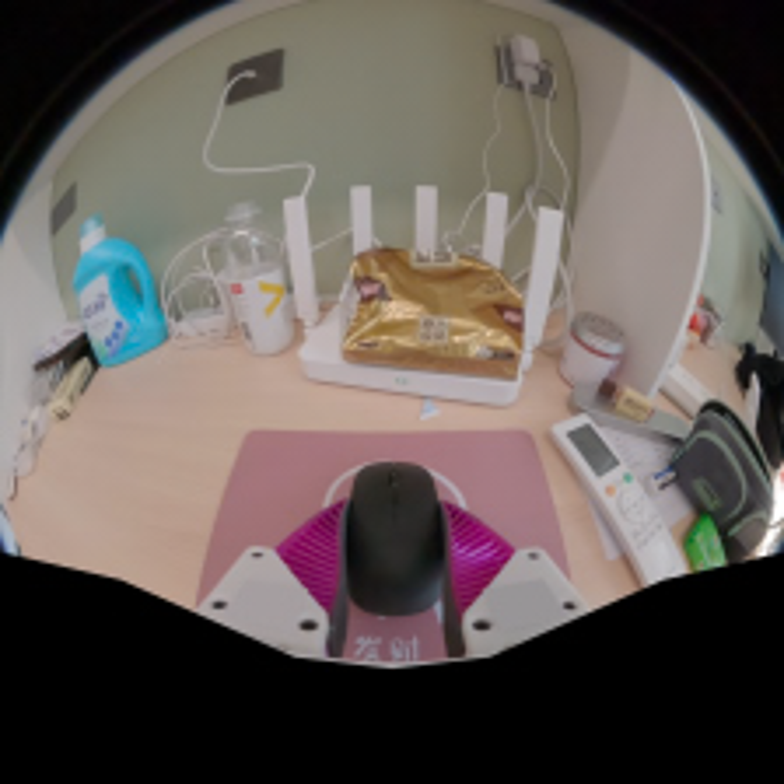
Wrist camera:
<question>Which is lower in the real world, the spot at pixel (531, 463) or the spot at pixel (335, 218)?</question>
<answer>the spot at pixel (531, 463)</answer>
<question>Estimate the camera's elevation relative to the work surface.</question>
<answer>0.204 m</answer>
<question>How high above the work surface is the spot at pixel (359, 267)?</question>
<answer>0.113 m</answer>
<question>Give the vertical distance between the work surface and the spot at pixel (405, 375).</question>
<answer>0.027 m</answer>
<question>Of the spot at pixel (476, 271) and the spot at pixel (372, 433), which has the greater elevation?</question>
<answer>the spot at pixel (476, 271)</answer>
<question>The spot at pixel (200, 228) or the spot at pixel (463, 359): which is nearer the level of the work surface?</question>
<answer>the spot at pixel (463, 359)</answer>
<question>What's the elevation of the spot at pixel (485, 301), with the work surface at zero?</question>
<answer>0.098 m</answer>
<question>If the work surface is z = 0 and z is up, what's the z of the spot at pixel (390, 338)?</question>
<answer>0.061 m</answer>
